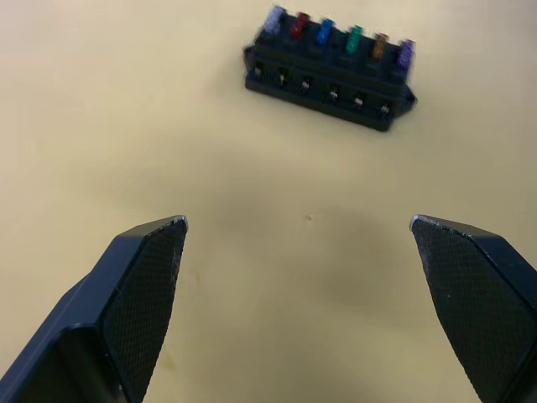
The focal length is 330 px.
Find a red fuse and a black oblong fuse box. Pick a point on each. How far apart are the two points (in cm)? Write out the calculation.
Red fuse: at (303, 18), depth ~ 18.9 cm
Black oblong fuse box: at (349, 75), depth ~ 18.3 cm
Gap in the image plane ~ 4.4 cm
Depth gap = 18.9 - 18.3 = 0.6 cm
Straight-line distance = sqrt(gap in the image plane**2 + depth gap**2) = sqrt(4.4**2 + 0.6**2) = 4.4 cm
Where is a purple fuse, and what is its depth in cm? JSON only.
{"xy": [407, 46], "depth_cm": 18.2}
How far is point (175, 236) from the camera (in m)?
0.093
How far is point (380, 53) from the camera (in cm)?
18.0
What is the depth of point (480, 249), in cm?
7.2
